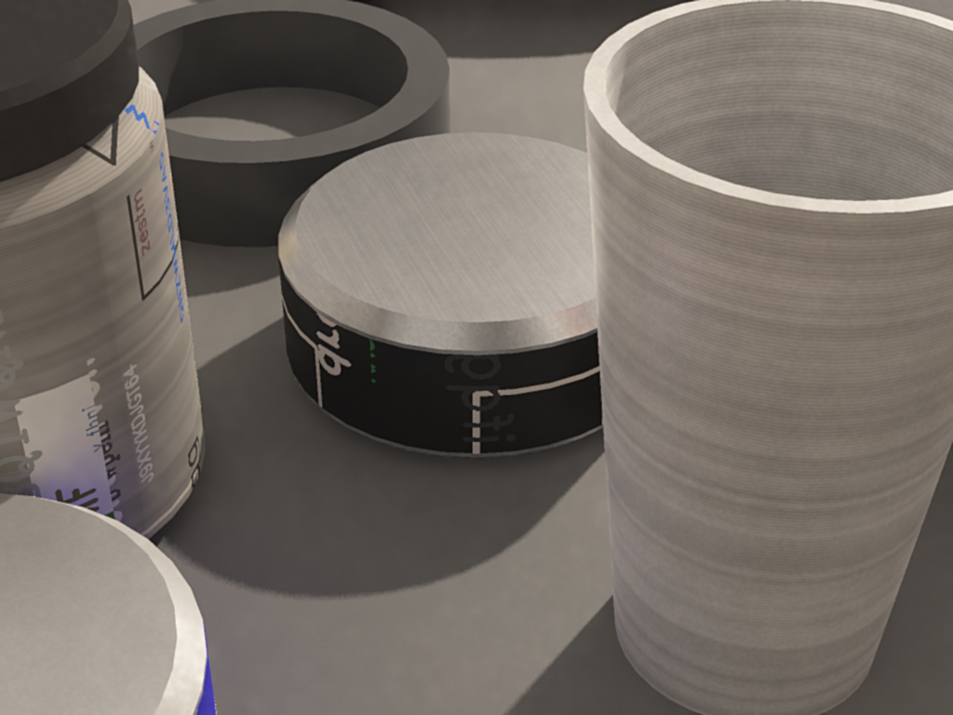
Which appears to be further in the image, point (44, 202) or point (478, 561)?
point (478, 561)

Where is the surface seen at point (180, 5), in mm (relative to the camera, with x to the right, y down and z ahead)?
(-95, -113, 517)

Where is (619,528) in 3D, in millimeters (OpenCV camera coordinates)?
(24, 29, 272)

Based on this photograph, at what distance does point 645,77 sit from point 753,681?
0.335ft

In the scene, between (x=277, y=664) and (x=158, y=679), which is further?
(x=277, y=664)

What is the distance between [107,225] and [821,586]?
0.130 metres

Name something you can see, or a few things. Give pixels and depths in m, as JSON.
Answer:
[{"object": "can", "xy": [448, 295], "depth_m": 0.322}]

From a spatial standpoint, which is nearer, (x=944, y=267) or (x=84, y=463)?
(x=944, y=267)

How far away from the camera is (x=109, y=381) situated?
0.925 feet

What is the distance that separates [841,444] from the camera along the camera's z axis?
0.765 feet

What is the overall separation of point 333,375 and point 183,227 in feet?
0.294

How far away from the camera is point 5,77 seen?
25.1 cm

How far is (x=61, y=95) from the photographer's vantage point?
0.830ft

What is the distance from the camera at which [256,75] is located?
0.468m

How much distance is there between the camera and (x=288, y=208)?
395mm

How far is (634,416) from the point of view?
0.248 metres

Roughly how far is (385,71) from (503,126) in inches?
1.43

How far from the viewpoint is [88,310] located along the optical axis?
0.271 metres
